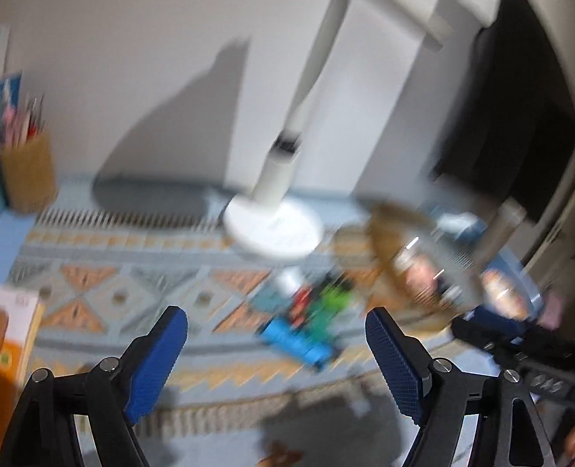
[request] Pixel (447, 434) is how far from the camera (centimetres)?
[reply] roughly 4.3cm
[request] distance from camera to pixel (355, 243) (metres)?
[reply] roughly 0.482m
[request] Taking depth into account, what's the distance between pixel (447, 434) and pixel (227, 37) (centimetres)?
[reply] roughly 44.3cm
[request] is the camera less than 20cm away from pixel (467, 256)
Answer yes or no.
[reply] no
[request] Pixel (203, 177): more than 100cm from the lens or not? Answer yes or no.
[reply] no
